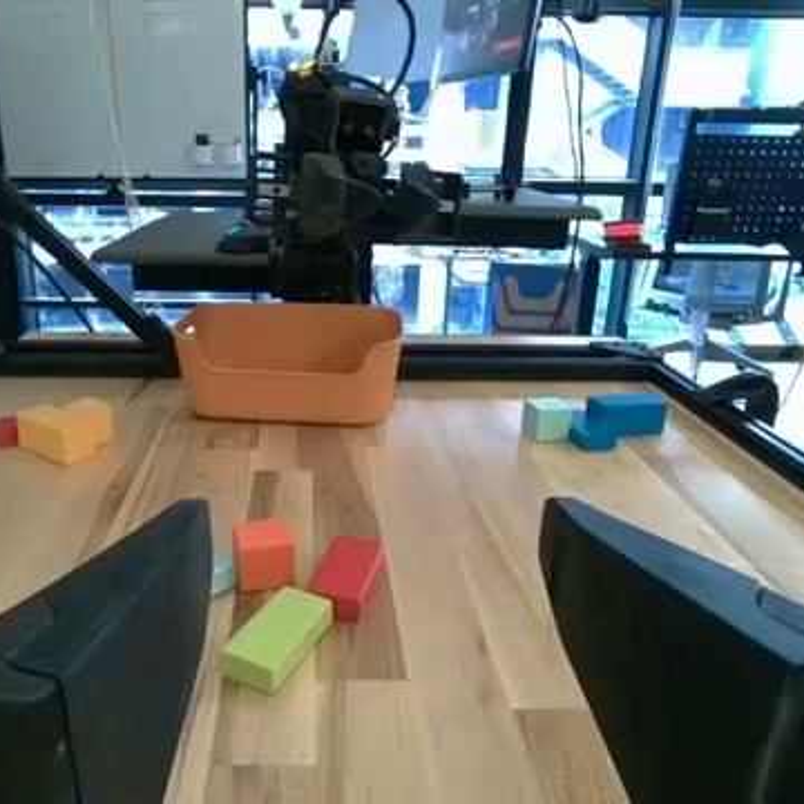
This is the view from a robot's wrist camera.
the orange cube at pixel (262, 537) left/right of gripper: left
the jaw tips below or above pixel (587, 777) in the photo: above
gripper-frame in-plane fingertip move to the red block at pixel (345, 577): right 0.4 cm, down 17.2 cm
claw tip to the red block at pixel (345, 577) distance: 29.8 cm
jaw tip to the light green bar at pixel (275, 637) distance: 25.7 cm
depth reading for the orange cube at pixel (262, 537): 40.7 cm
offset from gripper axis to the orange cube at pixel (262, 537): left 4.2 cm, down 15.6 cm
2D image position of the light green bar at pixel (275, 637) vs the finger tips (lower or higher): lower
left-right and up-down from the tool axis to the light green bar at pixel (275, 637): left 3.1 cm, down 17.1 cm
